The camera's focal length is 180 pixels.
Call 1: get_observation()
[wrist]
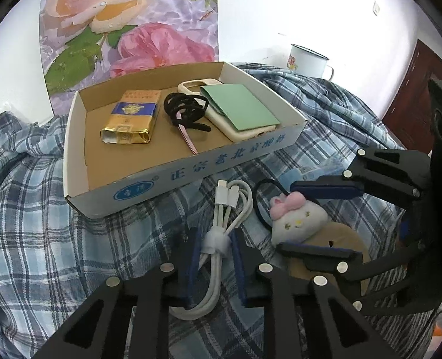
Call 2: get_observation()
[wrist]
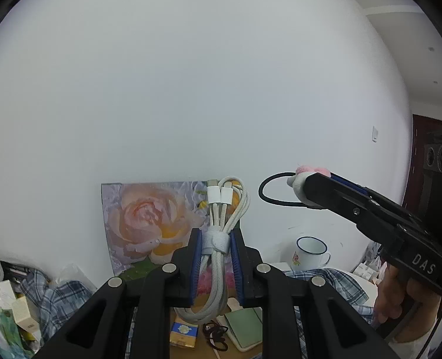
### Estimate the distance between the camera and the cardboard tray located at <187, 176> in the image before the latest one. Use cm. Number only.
14.0

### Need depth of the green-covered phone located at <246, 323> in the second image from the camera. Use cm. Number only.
28.9

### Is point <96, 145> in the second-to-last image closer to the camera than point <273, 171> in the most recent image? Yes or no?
yes

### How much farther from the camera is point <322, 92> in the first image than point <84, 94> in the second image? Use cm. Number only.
9.7

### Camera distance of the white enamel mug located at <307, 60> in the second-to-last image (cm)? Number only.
31.8

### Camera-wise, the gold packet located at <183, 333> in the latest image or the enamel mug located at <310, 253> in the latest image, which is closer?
gold packet

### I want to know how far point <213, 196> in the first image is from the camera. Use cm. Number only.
15.0

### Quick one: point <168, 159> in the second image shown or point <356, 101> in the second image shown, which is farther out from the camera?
point <356, 101> in the second image shown

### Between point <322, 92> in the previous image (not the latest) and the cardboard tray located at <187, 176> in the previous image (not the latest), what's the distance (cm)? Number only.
39.8

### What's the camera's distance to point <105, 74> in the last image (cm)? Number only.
25.8

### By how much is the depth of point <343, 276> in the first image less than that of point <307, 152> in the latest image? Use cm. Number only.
44.4

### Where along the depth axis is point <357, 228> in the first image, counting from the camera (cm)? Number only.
14.6

